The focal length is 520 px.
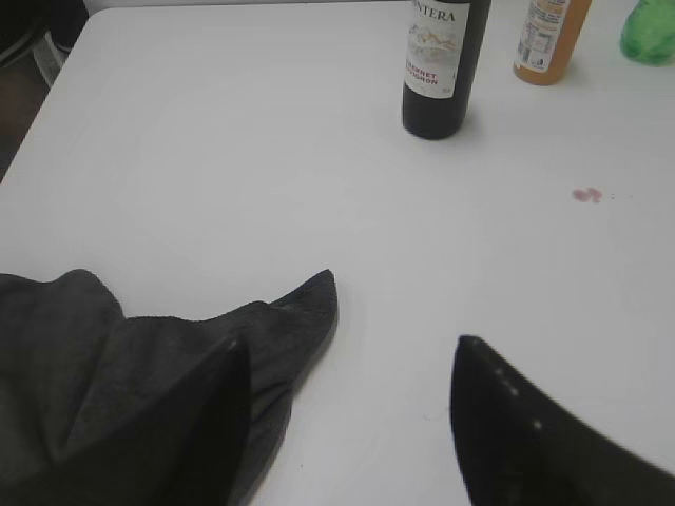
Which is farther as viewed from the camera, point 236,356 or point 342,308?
point 342,308

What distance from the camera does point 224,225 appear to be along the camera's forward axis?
40.7 centimetres

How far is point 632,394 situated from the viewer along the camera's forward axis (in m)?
0.314

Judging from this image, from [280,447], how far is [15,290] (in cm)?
19.4

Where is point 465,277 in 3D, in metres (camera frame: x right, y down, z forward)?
(0.089, 0.028, 0.368)

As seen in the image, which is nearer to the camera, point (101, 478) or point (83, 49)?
point (101, 478)

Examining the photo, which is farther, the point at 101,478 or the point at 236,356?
the point at 236,356

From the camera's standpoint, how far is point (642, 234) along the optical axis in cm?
39.1

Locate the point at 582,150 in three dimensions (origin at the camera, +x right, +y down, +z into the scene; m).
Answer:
(0.209, -0.076, 0.450)

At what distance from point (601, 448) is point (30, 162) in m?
0.486

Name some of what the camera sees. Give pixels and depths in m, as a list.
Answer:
- dark grey cloth [137, 358]: 0.297 m

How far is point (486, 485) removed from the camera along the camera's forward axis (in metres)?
0.096

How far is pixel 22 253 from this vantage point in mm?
385

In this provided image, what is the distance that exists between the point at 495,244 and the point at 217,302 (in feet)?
0.678

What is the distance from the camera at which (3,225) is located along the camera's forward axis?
0.400 meters

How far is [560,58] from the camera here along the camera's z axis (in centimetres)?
48.6

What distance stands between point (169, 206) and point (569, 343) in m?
0.311

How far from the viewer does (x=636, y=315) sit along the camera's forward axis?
34.7cm
